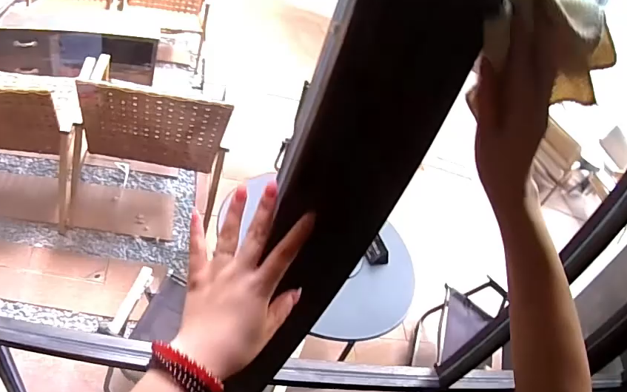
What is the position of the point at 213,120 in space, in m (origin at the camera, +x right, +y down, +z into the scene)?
(-0.357, -0.280, 1.647)

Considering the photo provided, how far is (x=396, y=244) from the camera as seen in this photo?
1786mm

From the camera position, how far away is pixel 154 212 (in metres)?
2.070

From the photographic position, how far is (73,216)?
188.0cm

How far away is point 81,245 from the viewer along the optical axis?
178.6 centimetres

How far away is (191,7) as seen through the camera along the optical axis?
3.393 metres

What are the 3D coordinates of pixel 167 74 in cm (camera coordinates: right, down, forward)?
(-97.1, -87.6, 303.8)

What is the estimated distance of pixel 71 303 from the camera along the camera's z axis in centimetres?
157.1

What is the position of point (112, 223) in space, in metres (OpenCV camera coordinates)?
(-0.912, 0.115, 1.932)

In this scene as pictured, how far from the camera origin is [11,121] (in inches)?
56.31

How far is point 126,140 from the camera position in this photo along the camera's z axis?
5.826 feet

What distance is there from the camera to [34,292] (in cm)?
152.5
